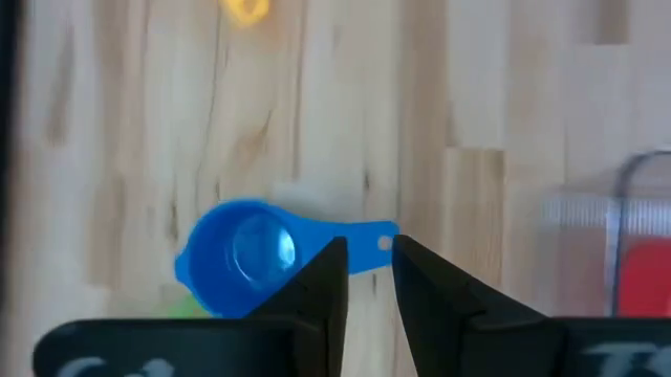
[request] distance gripper fingertips→the round blue plastic measuring cup @ (249, 254)? Answer in centimeters. Reply in plain English.
[reply] Something like 16.6cm.
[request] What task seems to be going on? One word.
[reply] Grasping
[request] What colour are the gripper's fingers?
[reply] The gripper's fingers are black.
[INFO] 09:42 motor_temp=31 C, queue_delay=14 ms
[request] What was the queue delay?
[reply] 14 ms
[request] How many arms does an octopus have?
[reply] An octopus has eight arms.
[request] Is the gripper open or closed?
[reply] The gripper is slightly open, with a small gap between its fingertips.
